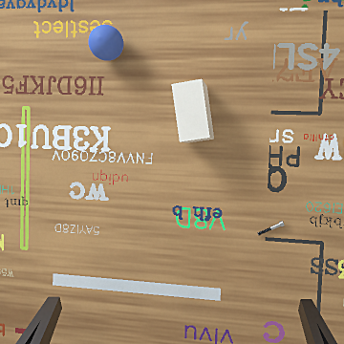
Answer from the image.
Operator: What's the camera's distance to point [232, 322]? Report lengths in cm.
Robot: ~29.8 cm
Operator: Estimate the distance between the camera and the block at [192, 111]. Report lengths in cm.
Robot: ~26.9 cm
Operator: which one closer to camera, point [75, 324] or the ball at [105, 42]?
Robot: the ball at [105, 42]
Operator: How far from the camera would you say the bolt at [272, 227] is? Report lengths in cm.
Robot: ~28.4 cm
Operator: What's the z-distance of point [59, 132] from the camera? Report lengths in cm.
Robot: ~32.2 cm
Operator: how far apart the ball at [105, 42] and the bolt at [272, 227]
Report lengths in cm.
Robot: ~18.4 cm
